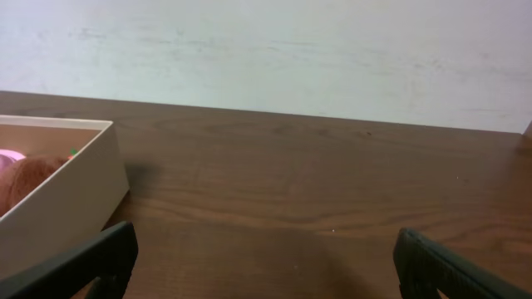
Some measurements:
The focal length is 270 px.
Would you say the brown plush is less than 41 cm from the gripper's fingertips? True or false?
true

